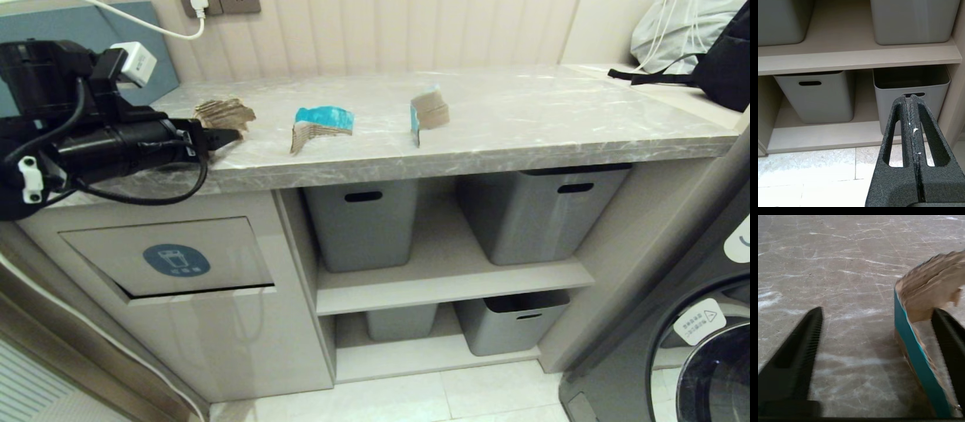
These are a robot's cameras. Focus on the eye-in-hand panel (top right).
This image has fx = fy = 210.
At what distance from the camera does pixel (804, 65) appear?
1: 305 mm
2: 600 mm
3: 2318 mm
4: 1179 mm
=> 2
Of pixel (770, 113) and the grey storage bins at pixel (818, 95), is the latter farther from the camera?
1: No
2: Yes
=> 1
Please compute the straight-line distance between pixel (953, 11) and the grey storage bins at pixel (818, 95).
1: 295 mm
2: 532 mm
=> 2
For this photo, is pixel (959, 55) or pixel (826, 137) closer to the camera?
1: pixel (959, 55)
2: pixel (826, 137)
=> 1
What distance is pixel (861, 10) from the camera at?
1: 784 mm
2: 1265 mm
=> 1
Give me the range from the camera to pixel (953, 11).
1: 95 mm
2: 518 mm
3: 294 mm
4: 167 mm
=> 2
